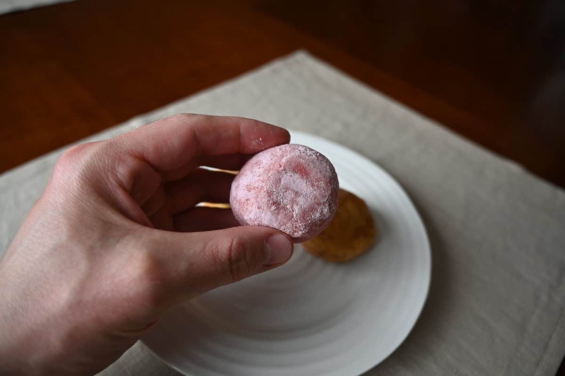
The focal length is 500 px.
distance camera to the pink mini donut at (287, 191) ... 24.1 cm.
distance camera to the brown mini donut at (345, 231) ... 28.9 cm.
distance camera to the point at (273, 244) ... 22.9 cm.
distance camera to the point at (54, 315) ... 20.2 cm.
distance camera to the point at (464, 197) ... 34.2 cm.
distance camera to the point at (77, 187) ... 22.0 cm.
